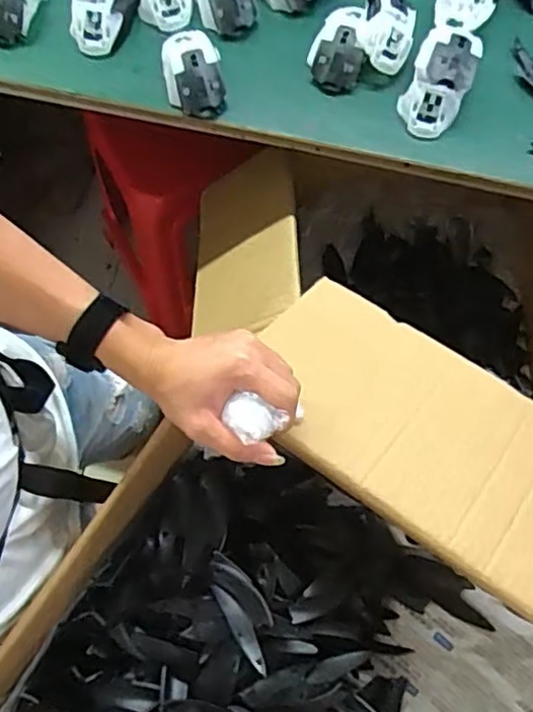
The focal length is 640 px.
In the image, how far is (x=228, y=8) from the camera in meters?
0.806

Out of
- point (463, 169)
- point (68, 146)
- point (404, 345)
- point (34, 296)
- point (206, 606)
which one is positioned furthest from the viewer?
point (68, 146)

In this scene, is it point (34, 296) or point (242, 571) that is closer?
point (34, 296)

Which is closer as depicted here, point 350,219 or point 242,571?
point 242,571

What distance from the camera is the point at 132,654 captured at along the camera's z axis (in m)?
0.531

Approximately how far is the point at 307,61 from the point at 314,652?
0.650 meters

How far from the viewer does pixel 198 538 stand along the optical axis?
1.845 feet

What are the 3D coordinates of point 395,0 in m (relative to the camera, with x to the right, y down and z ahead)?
(0.148, -0.404, 0.755)

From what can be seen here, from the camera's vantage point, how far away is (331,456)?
19.56 inches

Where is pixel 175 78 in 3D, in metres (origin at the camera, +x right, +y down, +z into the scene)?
(-0.104, -0.317, 0.762)

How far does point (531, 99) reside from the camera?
0.777 meters

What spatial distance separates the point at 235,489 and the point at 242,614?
0.112 meters

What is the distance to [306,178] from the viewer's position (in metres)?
0.997

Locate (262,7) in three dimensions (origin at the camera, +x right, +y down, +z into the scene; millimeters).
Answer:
(-4, -428, 821)

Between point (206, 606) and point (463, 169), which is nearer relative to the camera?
point (206, 606)

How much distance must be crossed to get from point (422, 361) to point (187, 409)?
0.233 metres

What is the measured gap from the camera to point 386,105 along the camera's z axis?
0.770 meters

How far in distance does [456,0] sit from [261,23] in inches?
9.54

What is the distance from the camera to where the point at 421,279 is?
1.040 metres

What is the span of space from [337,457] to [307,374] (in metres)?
0.091

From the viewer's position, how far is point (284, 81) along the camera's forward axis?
31.02 inches

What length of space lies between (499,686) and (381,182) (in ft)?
2.366

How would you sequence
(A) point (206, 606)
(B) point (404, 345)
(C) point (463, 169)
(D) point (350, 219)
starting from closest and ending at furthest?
(A) point (206, 606), (B) point (404, 345), (C) point (463, 169), (D) point (350, 219)
